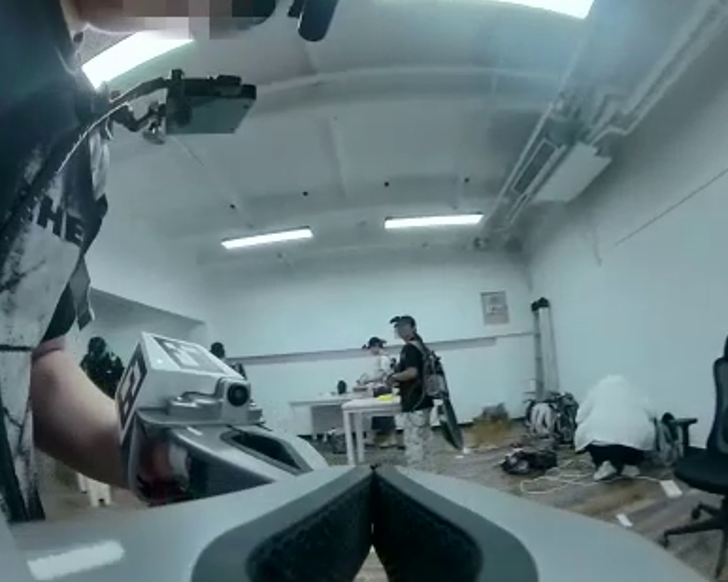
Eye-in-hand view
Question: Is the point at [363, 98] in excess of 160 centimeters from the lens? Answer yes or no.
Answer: Yes

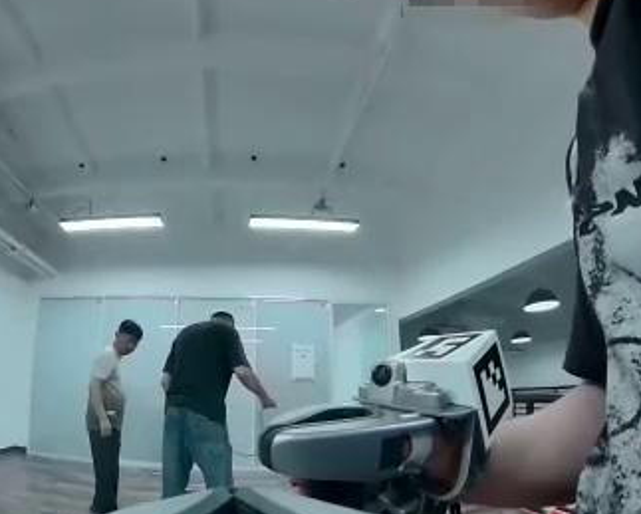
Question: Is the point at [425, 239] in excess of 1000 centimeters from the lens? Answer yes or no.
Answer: No

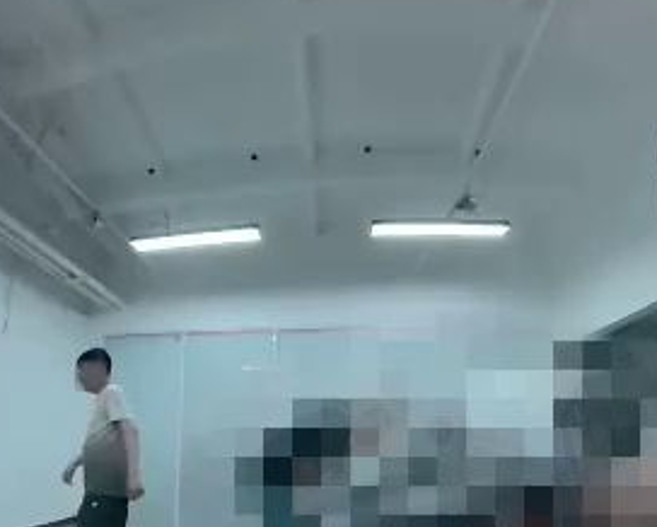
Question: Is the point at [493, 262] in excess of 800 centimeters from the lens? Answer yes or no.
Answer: No

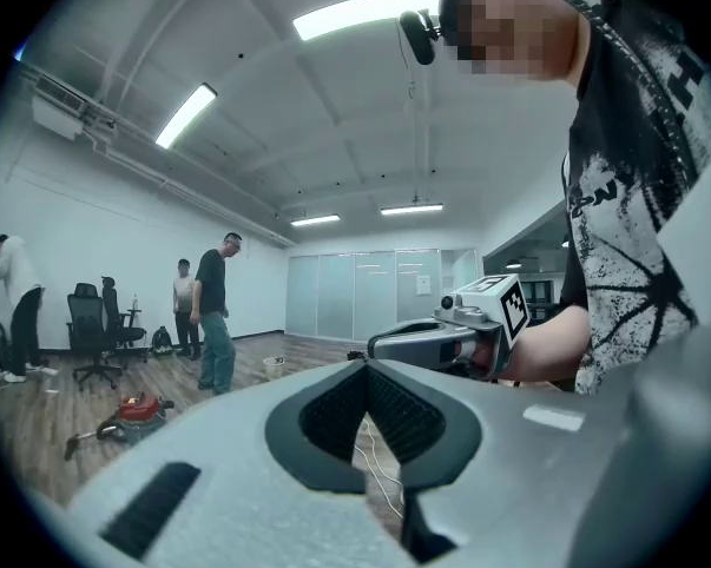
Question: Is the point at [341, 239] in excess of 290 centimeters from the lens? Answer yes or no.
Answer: Yes

